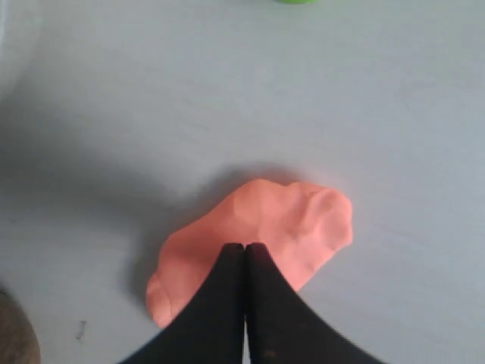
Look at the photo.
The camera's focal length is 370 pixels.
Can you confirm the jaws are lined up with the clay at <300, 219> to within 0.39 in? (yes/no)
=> No
